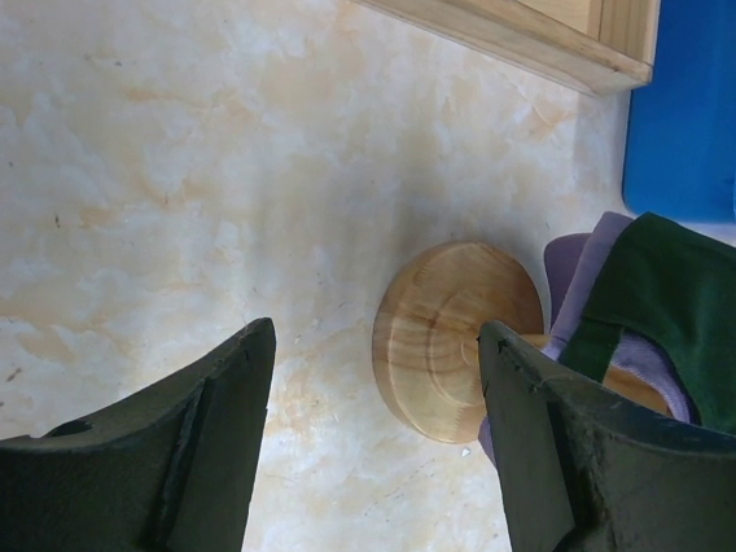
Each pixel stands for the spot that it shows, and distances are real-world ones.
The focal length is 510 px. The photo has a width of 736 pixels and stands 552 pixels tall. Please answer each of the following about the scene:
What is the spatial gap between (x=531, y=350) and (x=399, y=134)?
276mm

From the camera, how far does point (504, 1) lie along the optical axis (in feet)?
1.100

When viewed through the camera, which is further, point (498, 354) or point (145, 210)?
point (145, 210)

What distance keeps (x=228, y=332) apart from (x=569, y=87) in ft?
1.174

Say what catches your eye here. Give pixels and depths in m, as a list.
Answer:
- lavender cap (578, 281): 0.218 m
- wooden stand (456, 341): 0.369 m
- dark cap (693, 310): 0.194 m

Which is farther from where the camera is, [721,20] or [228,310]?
[721,20]

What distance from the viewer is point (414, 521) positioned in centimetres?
39.5

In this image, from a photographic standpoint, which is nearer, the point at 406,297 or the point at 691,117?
the point at 406,297

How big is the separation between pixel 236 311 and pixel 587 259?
20.4 cm

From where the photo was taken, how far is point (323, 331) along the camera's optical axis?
34.6 cm

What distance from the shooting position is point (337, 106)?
0.339m

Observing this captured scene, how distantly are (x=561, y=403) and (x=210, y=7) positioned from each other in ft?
0.998

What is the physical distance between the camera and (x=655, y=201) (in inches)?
17.99

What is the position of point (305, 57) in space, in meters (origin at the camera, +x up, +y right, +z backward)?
(0.142, -0.041, -0.326)

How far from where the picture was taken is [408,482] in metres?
0.390

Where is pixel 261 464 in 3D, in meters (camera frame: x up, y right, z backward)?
(-0.123, -0.070, -0.331)

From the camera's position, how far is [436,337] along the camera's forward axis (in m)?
0.361

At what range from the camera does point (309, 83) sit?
1.077 feet
